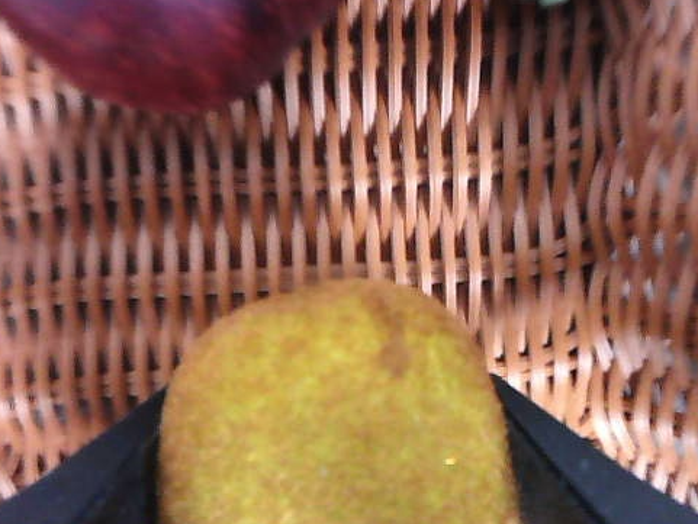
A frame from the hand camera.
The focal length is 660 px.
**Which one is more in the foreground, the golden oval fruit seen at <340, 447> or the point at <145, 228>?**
golden oval fruit seen at <340, 447>

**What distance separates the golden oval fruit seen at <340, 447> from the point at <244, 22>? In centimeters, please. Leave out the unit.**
6.1

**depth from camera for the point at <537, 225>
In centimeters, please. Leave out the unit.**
14.6

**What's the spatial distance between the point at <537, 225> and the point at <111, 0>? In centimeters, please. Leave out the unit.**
9.9

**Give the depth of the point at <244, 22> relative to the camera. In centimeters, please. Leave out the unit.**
9.0

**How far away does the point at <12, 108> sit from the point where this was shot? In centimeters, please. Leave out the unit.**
13.7

